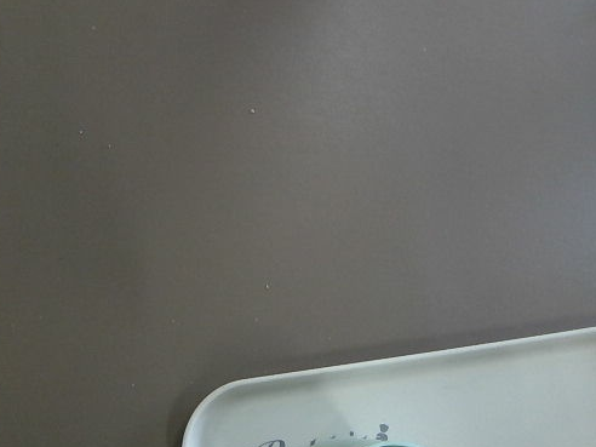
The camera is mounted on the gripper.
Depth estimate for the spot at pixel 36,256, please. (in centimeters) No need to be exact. About 30 centimeters.
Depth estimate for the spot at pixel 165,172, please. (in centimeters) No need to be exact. About 33 centimeters.
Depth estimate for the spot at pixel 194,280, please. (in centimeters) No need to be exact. About 32 centimeters.
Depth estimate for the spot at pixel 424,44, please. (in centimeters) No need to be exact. About 39 centimeters.
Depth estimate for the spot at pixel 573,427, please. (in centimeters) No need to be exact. About 35 centimeters.
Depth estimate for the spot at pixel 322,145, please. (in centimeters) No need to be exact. About 35 centimeters.
